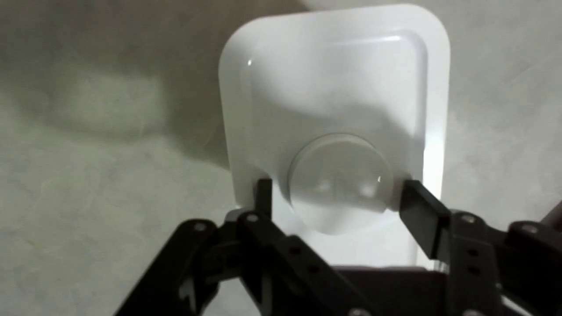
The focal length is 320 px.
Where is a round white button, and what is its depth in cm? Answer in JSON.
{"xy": [340, 174], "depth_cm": 16.7}
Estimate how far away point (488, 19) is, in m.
0.291
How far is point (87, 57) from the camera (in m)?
0.290
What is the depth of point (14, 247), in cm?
35.5
